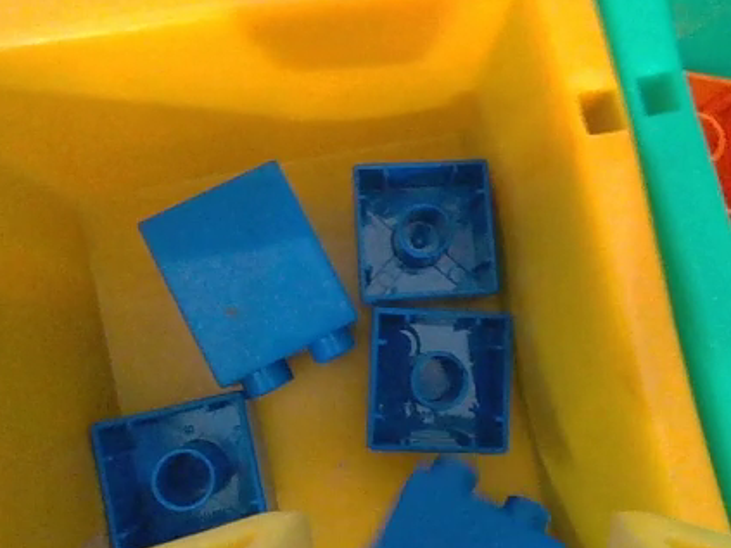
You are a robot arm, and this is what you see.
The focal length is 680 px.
Please report the distance between the lens and pixel (227, 223). Answer in a sentence.
Answer:
The camera is separated from pixel (227, 223) by 14.6 cm.
From pixel (693, 31), how far is pixel (227, 223)? Answer in a sentence.
Answer:
From pixel (693, 31) to pixel (227, 223) it is 10.8 cm.
Tell me the distance between pixel (114, 73) and pixel (140, 433). Answer in a sentence.
Answer:
Measured in 3D, the distance from pixel (114, 73) to pixel (140, 433) is 7.6 cm.
How far off is pixel (693, 31) from whoever took this picture? Answer in a sentence.
Answer:
Looking through the camera, pixel (693, 31) is about 14.1 cm away.
What's the range from the camera to pixel (507, 458)? Answer in a sentence.
Answer:
Judging by eye, pixel (507, 458) is 16.6 cm from the camera.
Let me know the depth of pixel (140, 433). Answer in a sentence.
Answer:
The photo places pixel (140, 433) at a depth of 15.1 cm.
Estimate how far pixel (196, 63) lies from pixel (616, 531) in the physical scene. Answer in a sentence.
Answer:
A straight line from pixel (616, 531) to pixel (196, 63) would be 9.7 cm long.
